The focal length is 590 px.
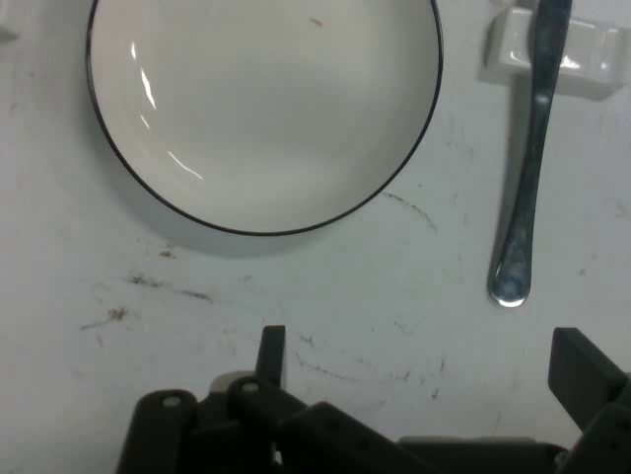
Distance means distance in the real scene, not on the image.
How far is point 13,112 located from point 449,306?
0.262m

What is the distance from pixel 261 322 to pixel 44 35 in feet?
0.642

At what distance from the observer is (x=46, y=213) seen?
0.330m

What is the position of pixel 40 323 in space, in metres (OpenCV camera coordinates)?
(-0.152, 0.048, 0.332)

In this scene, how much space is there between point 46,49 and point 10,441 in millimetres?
217

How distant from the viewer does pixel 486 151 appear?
33.3 centimetres

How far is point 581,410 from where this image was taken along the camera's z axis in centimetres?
15.0

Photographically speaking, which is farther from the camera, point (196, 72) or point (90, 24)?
point (196, 72)

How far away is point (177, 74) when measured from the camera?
323 millimetres

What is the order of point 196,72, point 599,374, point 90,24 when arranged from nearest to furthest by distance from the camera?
point 599,374 < point 90,24 < point 196,72

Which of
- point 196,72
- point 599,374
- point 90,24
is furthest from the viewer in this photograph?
point 196,72

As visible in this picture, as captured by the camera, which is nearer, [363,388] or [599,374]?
[599,374]

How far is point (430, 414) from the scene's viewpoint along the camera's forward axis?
33.9 cm

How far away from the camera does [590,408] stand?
0.146m

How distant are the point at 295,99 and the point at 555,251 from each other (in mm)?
168

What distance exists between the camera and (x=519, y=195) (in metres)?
0.329

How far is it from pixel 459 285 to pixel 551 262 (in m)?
0.053

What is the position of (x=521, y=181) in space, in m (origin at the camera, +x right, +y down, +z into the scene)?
(0.112, -0.030, 0.328)

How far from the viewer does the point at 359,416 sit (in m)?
0.338

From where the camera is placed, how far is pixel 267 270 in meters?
0.333

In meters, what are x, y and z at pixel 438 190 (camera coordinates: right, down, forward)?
(0.068, -0.026, 0.333)

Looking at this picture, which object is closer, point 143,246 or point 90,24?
point 90,24

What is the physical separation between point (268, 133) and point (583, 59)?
171 mm
